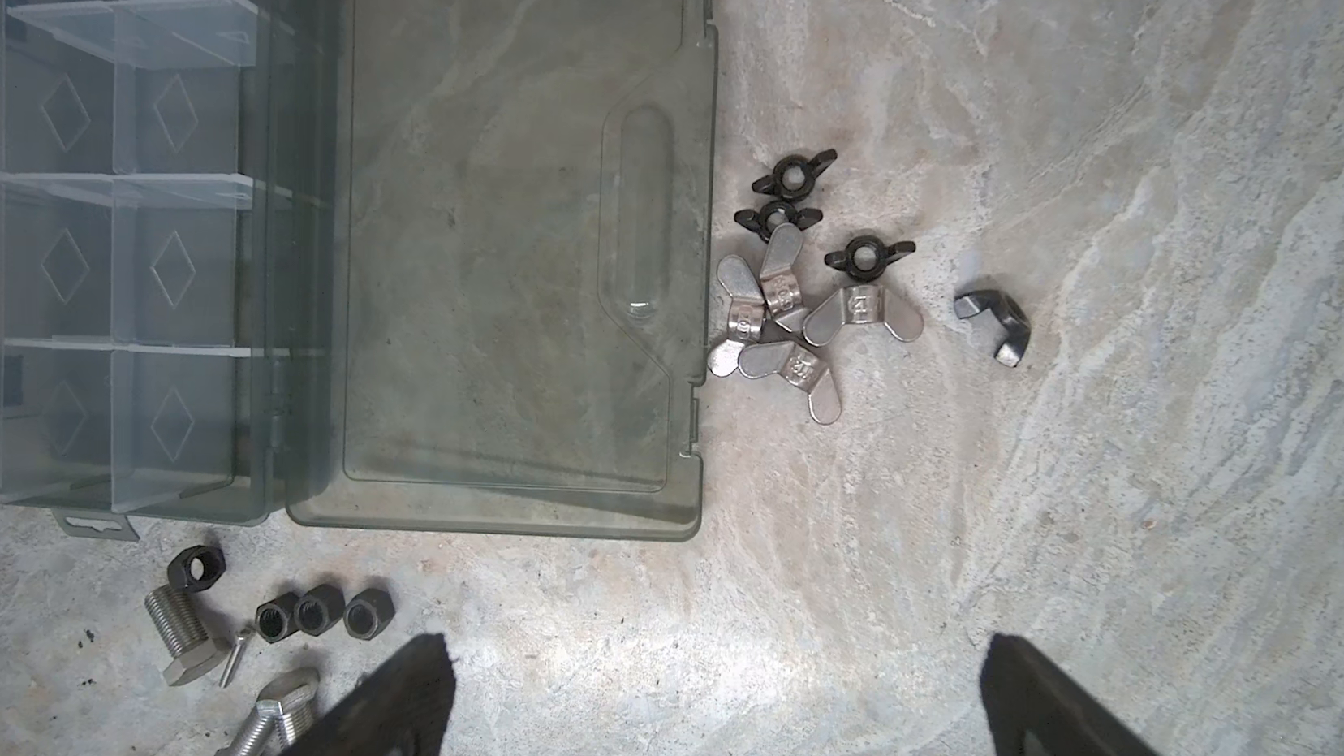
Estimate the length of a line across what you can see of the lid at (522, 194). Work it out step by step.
True size ≈ 21.2 cm
Opposite edges: (319, 187), (709, 201)
Apparent size = sqrt((709 - 319)^2 + (201 - 187)^2) = 390 px
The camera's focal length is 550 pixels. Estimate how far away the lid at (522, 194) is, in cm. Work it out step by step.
Distance = focal length * true size / apparent size = 550 * 21.2 / 390 = 29.9 cm
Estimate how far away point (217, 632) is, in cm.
31.6
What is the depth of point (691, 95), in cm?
27.2
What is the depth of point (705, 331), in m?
0.27
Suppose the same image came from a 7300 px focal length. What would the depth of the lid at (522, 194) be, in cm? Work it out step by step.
Distance = focal length * true size / apparent size = 7300 * 21.2 / 390 = 396.8 cm
